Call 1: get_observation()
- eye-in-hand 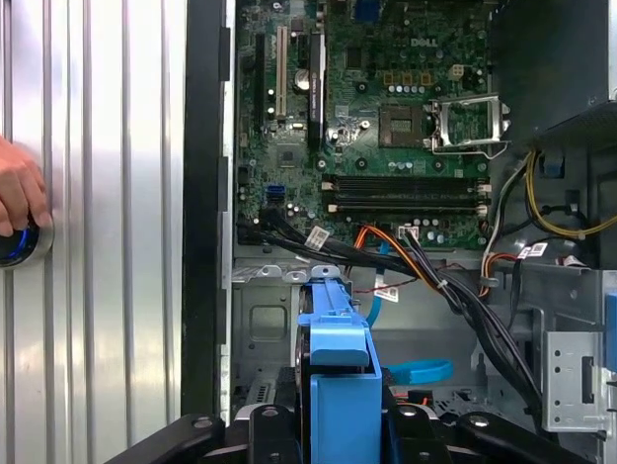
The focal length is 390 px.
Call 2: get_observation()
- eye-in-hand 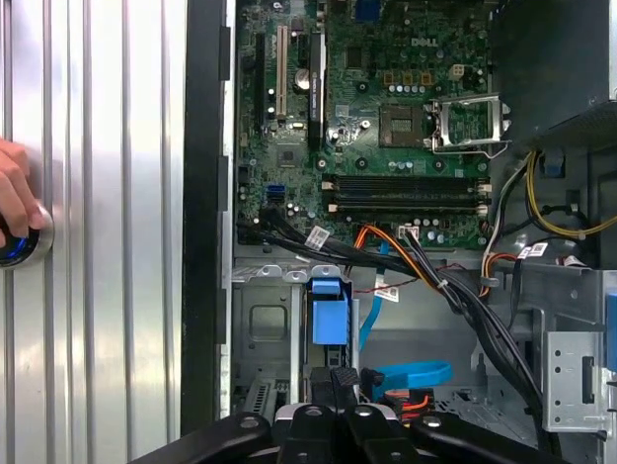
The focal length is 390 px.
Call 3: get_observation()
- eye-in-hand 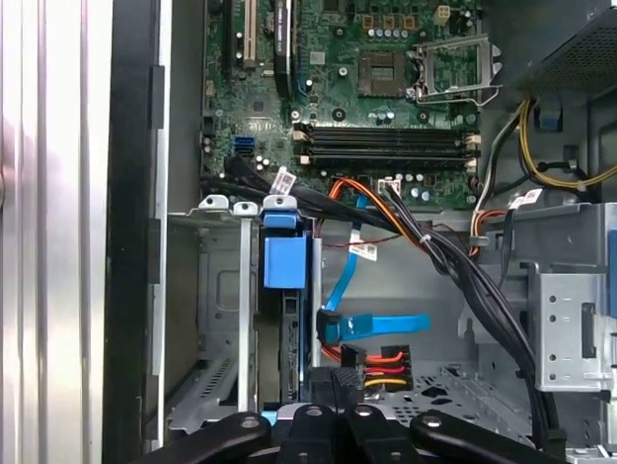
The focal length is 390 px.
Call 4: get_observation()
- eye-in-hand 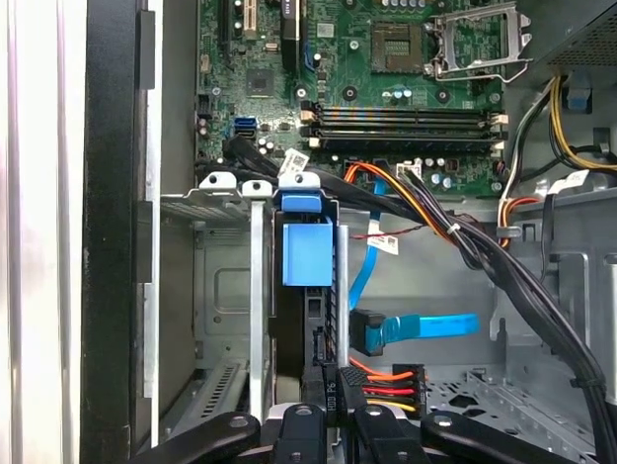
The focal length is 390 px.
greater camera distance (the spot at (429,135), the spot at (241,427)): The spot at (429,135).
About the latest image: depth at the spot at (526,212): 27.5 centimetres.
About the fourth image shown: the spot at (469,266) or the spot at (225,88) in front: The spot at (469,266).
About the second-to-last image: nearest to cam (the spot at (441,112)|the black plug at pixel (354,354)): The black plug at pixel (354,354).
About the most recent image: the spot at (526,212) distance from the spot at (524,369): 11.8 centimetres.
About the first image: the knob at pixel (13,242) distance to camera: 35.4 centimetres.
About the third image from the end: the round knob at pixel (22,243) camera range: 36.0 centimetres.
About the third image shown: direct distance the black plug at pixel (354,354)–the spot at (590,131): 33.0 centimetres.
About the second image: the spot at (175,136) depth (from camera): 39.3 centimetres.
